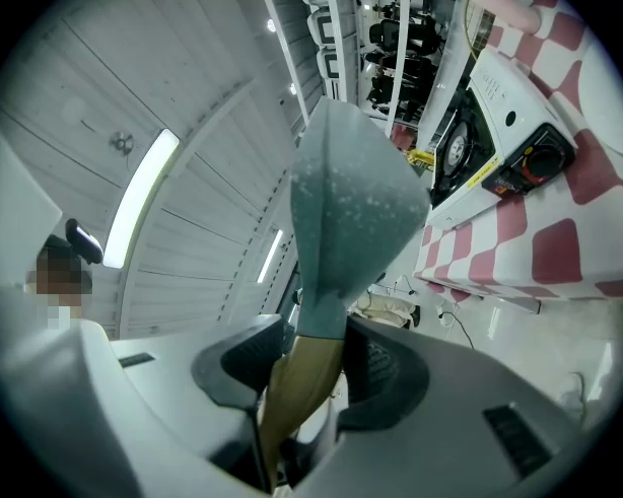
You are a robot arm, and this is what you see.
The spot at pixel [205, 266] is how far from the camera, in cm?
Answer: 211.9 cm
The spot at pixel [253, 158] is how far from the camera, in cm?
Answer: 220.3 cm
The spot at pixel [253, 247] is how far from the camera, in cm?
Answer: 302.5 cm
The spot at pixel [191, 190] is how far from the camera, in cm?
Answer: 149.6 cm
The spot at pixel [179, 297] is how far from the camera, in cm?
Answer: 176.4 cm
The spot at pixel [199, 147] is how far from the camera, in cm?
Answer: 134.5 cm
